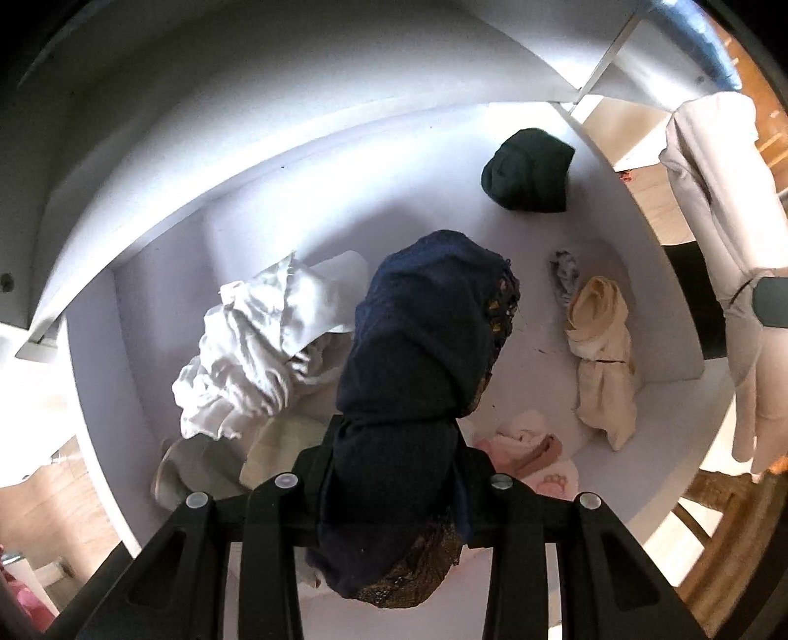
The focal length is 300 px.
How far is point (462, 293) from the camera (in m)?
0.10
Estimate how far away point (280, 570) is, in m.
0.04
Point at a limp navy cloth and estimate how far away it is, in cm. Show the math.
Pixel: (425, 343)
Edges: (337, 397), (457, 429)
Size in the image = √((457 − 337)² + (429 − 397)²) = 124 px
Actual size ≈ 4.0 cm
Depth = focal length × actual size ÷ size in the image = 300 × 4.0 ÷ 124 = 9.7 cm
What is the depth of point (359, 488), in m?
0.08
